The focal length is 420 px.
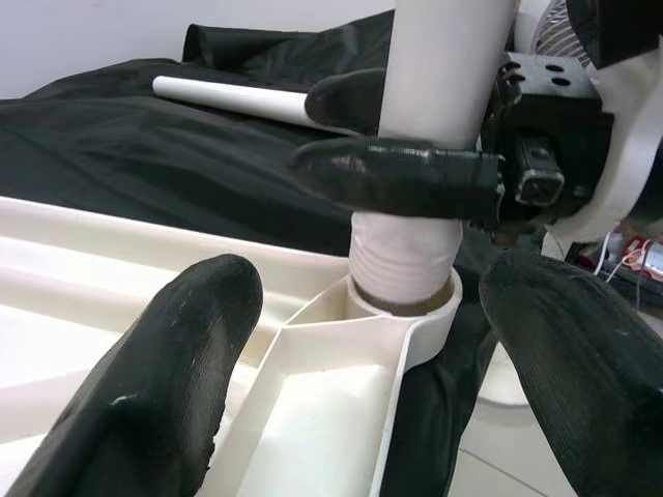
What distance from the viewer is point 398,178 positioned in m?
0.131

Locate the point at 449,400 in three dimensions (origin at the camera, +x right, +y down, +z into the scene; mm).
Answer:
(52, 73, 194)

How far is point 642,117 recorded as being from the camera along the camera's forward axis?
11.8cm

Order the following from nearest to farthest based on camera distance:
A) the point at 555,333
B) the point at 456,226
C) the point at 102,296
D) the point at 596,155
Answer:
the point at 555,333
the point at 596,155
the point at 456,226
the point at 102,296

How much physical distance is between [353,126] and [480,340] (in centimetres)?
12.8

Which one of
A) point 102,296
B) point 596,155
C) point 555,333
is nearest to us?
point 555,333

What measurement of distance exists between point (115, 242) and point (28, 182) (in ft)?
0.490

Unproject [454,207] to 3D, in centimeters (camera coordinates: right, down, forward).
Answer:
(3.7, -1.1, 13.5)

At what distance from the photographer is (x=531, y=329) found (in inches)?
3.10

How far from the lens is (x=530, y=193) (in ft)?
0.406

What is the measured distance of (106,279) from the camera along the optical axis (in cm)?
21.7

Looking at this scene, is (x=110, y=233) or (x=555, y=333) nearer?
(x=555, y=333)

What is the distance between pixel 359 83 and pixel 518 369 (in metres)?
0.134

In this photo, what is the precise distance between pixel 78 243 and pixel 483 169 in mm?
217

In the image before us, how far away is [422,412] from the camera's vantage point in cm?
18.6

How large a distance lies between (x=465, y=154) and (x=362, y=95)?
0.069 m

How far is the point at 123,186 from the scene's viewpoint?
315 mm

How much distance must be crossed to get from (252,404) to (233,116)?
35.7 centimetres

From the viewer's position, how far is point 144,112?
1.334 feet

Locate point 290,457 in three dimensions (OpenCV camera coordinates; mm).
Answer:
(-18, 80, 155)

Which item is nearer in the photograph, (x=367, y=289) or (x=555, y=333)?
(x=555, y=333)

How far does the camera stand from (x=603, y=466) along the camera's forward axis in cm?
6.2

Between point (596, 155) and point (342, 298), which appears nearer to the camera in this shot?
point (596, 155)
